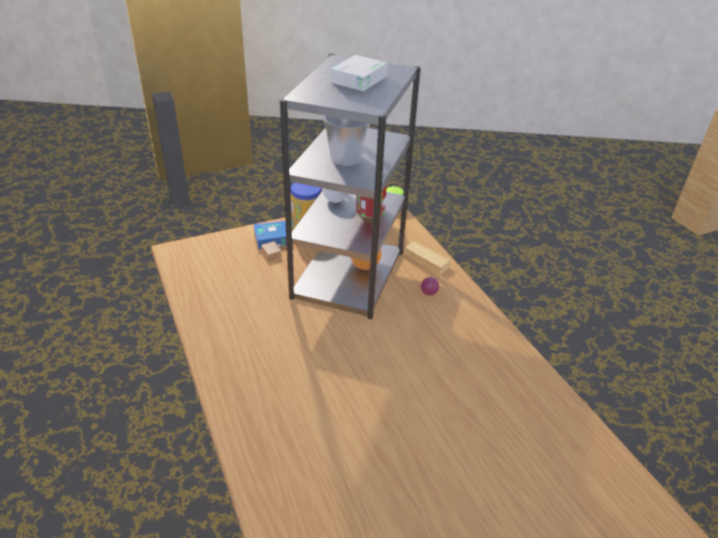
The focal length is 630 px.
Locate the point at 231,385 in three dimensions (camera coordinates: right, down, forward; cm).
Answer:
(-24.5, 22.3, 120.2)

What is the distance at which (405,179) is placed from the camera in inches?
55.84

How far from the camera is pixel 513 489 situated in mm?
1046

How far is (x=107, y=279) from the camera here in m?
2.723

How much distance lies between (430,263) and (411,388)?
38.3 centimetres

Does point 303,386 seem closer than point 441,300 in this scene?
Yes

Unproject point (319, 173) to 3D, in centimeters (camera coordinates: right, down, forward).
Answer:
(-7.7, -18.5, 121.5)

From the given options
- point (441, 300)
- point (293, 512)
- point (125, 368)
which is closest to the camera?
point (293, 512)

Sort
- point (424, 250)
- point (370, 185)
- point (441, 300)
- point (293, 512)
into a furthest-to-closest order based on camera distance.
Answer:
1. point (424, 250)
2. point (441, 300)
3. point (370, 185)
4. point (293, 512)

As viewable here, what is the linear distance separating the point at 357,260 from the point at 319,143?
0.926 ft

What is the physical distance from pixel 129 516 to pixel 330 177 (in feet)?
4.234

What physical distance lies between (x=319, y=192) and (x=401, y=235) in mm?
224

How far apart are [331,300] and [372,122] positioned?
1.451 ft

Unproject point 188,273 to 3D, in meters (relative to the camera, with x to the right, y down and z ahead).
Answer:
(-0.398, 0.012, 1.462)

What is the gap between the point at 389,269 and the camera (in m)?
1.473

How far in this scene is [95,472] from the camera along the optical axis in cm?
197.7

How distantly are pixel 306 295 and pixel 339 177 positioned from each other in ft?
1.012

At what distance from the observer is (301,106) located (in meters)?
1.115

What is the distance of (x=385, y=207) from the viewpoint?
137.8 cm

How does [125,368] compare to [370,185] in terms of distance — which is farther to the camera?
[125,368]

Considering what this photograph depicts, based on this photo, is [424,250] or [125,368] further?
[125,368]

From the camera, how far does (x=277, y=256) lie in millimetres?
1513

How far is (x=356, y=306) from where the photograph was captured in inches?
53.82
